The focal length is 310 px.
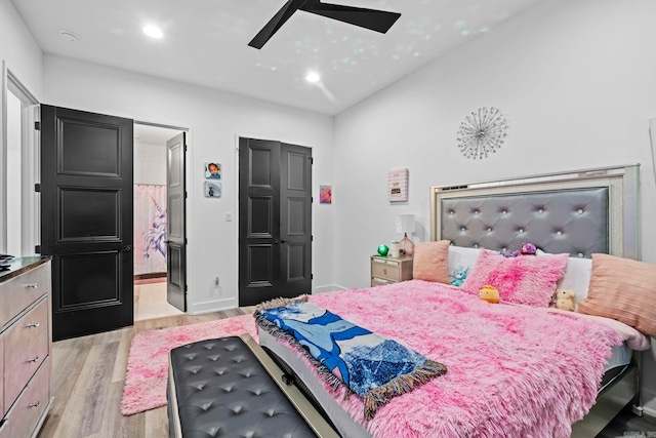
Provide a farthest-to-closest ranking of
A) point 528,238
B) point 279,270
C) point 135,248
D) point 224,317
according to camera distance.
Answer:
point 135,248 → point 279,270 → point 224,317 → point 528,238

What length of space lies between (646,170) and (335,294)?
222 cm

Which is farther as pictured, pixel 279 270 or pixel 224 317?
pixel 279 270

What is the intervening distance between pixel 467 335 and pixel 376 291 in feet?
3.17

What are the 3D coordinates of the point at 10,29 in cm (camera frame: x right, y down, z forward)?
(-243, -145, 238)

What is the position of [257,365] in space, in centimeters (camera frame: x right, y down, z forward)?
(-37, 78, 165)

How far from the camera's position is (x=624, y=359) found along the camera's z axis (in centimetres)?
180

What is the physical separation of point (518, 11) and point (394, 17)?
142cm

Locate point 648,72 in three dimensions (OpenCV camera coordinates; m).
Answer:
(2.06, -0.94, 2.00)

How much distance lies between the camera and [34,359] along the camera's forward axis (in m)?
1.68

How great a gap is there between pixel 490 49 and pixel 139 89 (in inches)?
149

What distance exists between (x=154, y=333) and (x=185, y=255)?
104 cm

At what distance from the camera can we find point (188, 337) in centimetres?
313

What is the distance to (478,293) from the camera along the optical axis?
244 centimetres

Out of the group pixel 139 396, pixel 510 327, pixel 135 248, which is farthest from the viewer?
pixel 135 248

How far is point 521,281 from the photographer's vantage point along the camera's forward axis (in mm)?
2254

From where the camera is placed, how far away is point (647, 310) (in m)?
1.73

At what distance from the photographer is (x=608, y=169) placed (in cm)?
213

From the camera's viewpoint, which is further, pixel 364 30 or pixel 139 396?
pixel 364 30

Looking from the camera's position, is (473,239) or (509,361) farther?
(473,239)

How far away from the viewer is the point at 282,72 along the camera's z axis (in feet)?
12.0

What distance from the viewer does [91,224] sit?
3.31m

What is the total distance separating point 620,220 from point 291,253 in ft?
12.0
